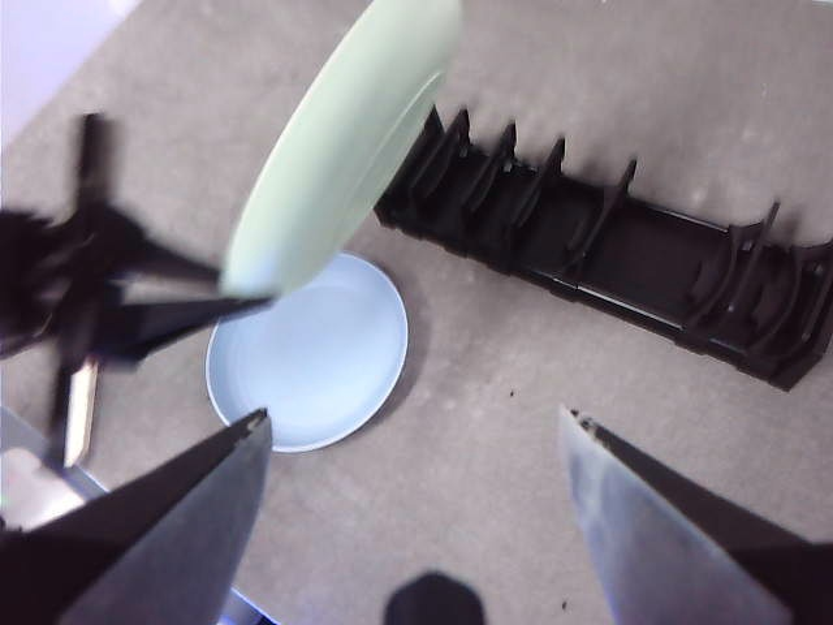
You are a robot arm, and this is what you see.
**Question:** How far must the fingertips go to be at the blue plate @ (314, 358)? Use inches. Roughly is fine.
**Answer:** 18 inches

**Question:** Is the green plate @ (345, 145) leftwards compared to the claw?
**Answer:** Yes

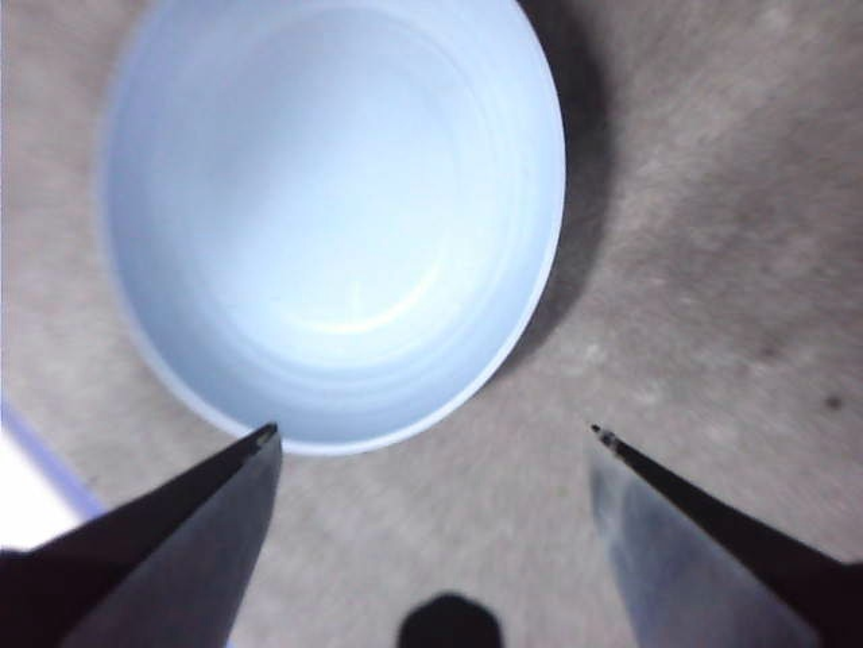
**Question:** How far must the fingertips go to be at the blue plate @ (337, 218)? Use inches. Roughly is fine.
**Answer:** 5 inches

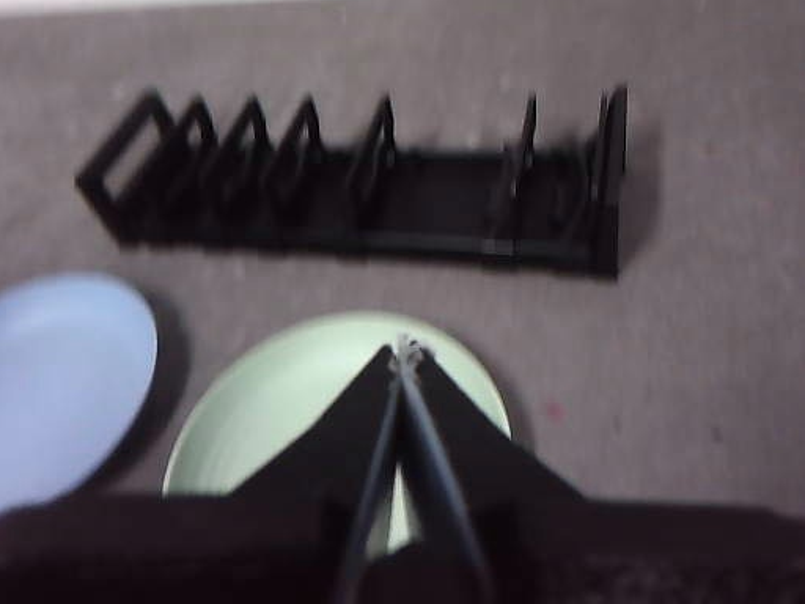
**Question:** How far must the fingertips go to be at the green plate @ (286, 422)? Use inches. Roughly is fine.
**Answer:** 13 inches

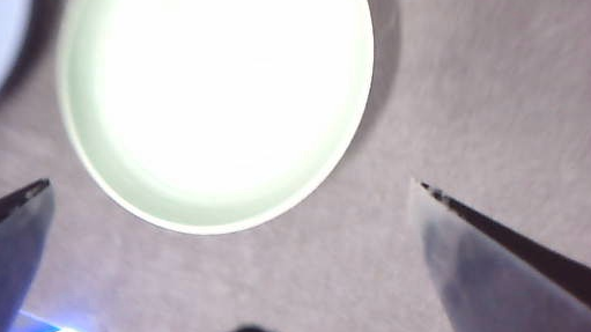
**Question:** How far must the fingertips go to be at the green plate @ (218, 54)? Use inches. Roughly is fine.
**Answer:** 8 inches

